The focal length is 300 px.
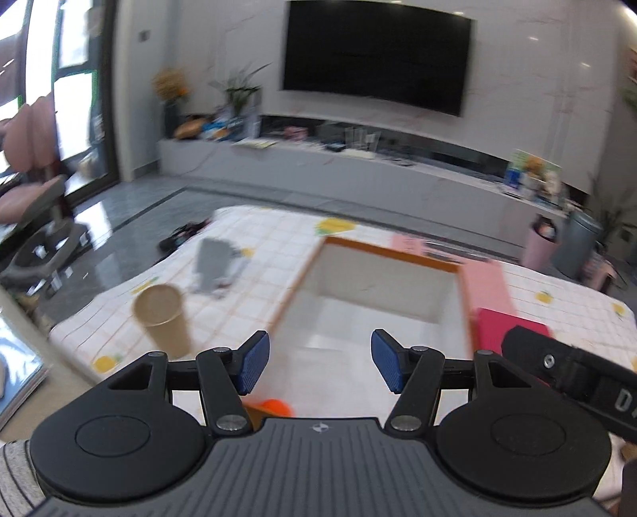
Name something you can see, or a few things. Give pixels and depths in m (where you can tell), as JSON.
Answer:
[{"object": "checked tablecloth", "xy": [255, 227], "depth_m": 0.683}, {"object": "paper cup", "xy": [163, 318]}, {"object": "grey cloth", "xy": [217, 267], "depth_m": 0.498}, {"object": "pink chair", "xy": [28, 167]}]

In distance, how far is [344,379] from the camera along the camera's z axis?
37.3 centimetres

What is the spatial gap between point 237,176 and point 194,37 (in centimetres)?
126.8

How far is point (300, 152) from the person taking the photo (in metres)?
1.789

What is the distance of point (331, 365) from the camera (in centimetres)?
39.1

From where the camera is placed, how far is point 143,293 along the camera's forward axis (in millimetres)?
366

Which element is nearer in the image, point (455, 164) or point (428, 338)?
point (428, 338)

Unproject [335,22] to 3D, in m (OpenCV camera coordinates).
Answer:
(0.107, -1.495, 1.378)

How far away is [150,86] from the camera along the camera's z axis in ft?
5.972

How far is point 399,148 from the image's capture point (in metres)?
1.831

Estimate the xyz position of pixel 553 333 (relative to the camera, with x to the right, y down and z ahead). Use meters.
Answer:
(0.479, 0.137, 0.457)

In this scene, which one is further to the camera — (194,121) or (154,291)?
(194,121)

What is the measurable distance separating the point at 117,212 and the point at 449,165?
2.233 metres

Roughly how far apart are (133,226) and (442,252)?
1611 millimetres

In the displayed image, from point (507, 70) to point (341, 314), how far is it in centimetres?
192.4

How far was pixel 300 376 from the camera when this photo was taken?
0.372 metres

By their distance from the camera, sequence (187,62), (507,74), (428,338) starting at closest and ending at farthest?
(428,338) < (507,74) < (187,62)

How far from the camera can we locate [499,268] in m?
0.628
